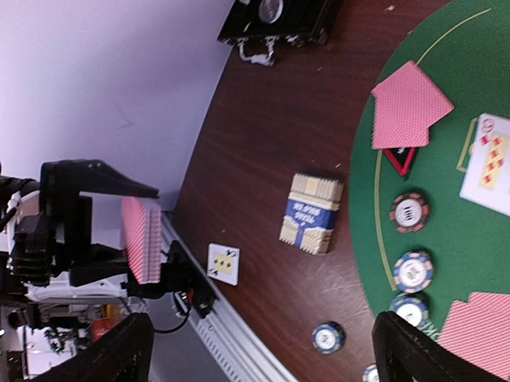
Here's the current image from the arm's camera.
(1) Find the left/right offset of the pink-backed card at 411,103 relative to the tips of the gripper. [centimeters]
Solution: 16.5 centimeters to the right
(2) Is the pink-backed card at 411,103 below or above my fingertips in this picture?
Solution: above
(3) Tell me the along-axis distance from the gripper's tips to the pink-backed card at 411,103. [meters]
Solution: 0.209 meters
